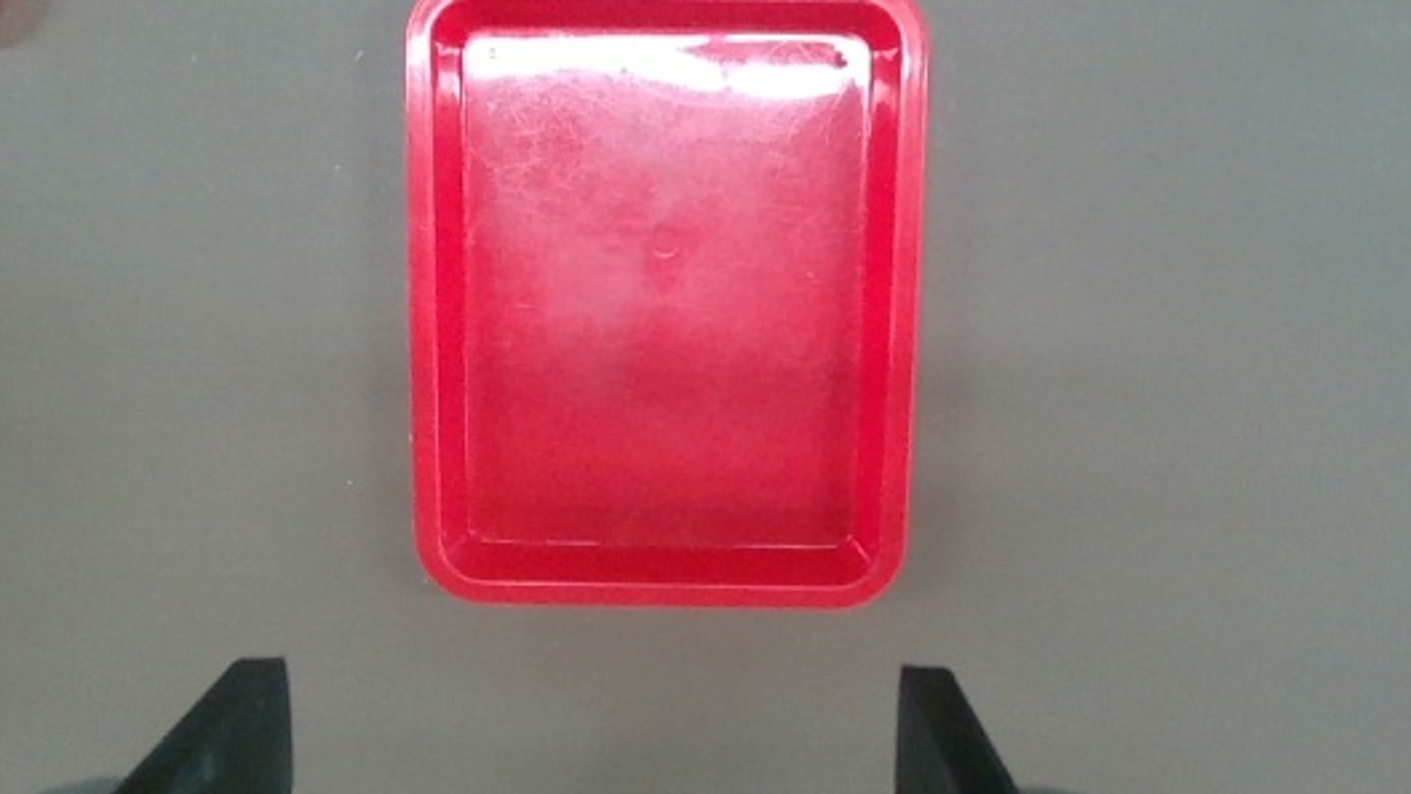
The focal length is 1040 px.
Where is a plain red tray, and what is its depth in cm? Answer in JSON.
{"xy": [669, 161], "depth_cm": 55.6}
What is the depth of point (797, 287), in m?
0.565
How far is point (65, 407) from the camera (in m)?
0.580
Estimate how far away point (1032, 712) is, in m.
0.598
